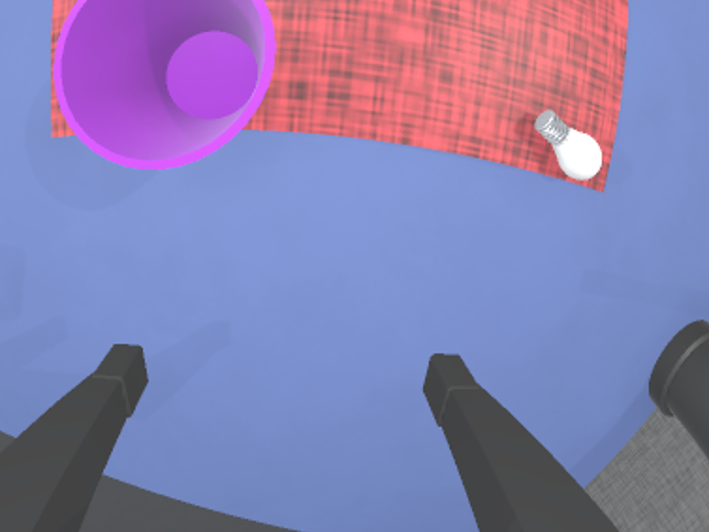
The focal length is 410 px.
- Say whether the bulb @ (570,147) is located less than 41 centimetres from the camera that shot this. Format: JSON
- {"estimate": true}
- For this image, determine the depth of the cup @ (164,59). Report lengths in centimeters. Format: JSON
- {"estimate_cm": 16.2}
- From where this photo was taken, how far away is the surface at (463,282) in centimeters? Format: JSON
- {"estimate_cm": 23.4}
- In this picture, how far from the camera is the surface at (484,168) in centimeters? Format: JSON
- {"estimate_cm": 21.0}
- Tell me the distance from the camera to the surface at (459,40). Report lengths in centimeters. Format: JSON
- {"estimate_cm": 18.2}
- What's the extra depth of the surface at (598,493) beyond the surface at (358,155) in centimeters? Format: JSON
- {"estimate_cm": 18.1}
